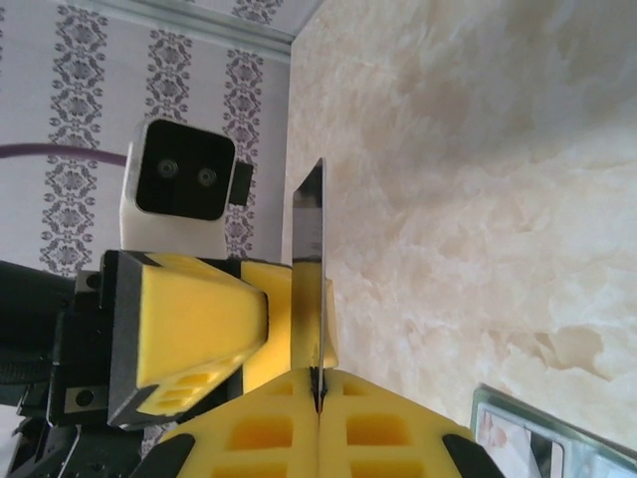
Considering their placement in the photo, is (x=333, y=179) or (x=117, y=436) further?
(x=333, y=179)

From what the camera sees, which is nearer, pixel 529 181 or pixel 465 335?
pixel 529 181

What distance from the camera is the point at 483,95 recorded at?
0.293 meters

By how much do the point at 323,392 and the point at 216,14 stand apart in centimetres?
76.7

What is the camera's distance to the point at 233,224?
2.368ft

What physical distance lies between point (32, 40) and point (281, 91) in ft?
1.326

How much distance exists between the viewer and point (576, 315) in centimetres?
22.2

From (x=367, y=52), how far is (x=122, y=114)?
43.1cm

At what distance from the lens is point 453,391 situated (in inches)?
12.01

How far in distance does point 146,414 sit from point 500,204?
0.250 meters

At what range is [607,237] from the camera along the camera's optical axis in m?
0.209

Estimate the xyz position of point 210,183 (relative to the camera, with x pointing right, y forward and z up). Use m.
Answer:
(-0.052, 0.187, 0.028)

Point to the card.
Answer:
(311, 259)

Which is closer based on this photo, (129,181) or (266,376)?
(266,376)

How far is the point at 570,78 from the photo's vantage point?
23.2 centimetres

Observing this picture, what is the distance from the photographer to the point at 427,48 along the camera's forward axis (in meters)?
0.355

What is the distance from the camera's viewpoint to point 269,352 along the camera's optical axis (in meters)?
0.140

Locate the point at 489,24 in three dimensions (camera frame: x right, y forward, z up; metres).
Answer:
(0.128, 0.292, 0.165)
